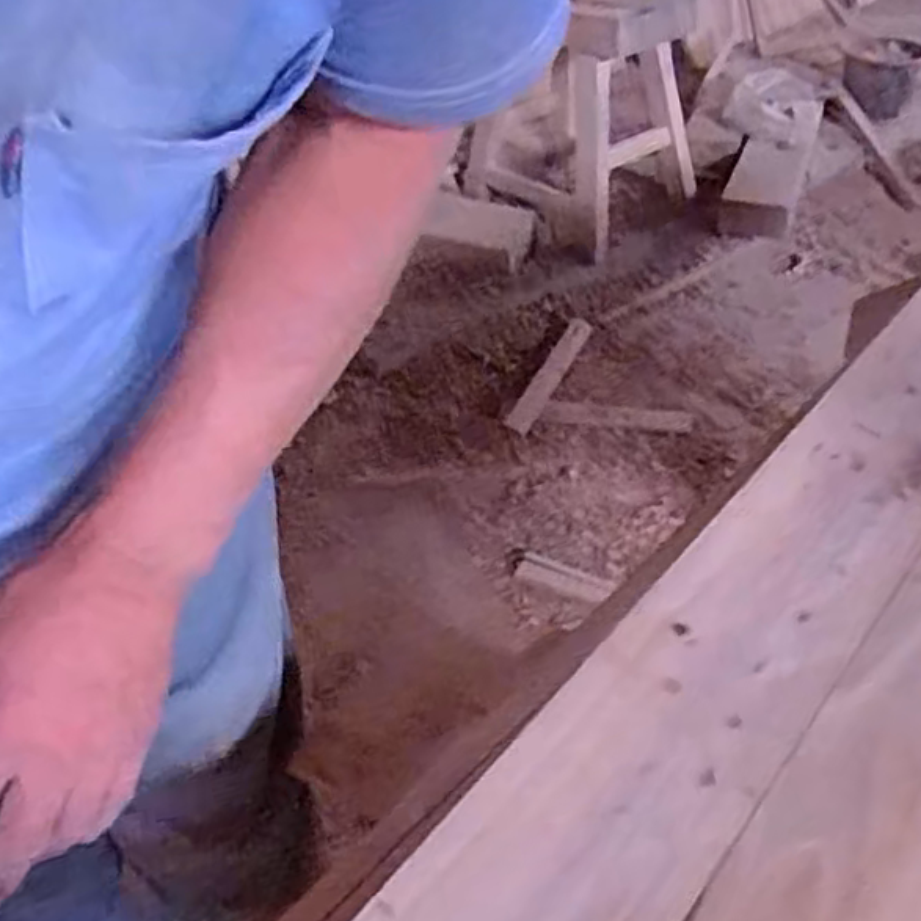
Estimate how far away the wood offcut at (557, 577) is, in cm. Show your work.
Edge pixels: (510, 559), (610, 595)
Actual size ≈ 15.7 cm
Apparent size = √((610 - 510)² + (595 - 559)²) = 106 px
Focal length ≈ 990 px
Distance = focal length · actual size / apparent size = 990 · 15.7 / 106 = 146.6 cm
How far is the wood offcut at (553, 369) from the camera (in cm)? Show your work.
Edge pixels: (586, 321), (512, 431)
Actual size ≈ 25.4 cm
Apparent size = √((586 - 512)² + (431 - 321)²) = 133 px
Distance = focal length · actual size / apparent size = 990 · 25.4 / 133 = 189.1 cm
